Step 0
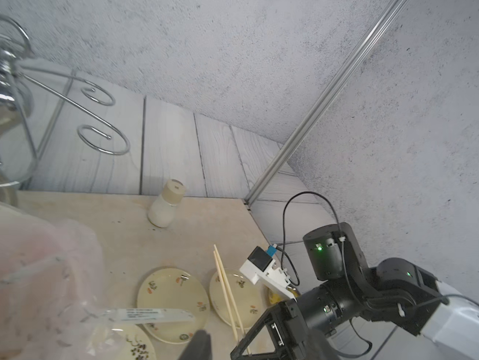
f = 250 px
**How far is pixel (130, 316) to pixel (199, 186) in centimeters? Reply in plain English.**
Somewhere around 59.1 centimetres.

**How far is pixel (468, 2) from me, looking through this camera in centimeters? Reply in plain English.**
Close to 59.4 centimetres.

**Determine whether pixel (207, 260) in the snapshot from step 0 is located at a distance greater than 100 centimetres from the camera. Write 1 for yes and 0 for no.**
0

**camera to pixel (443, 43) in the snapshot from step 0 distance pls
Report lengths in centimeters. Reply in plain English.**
Pixel (443, 43) in the snapshot from step 0 sits about 62.0 centimetres away.

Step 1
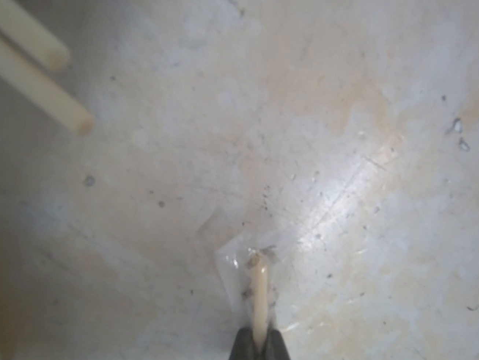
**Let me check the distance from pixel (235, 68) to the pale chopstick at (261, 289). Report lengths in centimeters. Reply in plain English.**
Roughly 6.5 centimetres.

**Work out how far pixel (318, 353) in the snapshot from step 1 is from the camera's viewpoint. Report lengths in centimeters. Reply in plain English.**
Depth: 9.2 centimetres.

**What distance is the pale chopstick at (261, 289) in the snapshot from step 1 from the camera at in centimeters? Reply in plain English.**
It's 8.2 centimetres away.

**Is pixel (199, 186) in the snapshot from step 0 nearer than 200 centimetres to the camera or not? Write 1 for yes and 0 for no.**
1

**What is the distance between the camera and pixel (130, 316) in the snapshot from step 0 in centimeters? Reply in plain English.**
About 21.7 centimetres from the camera.

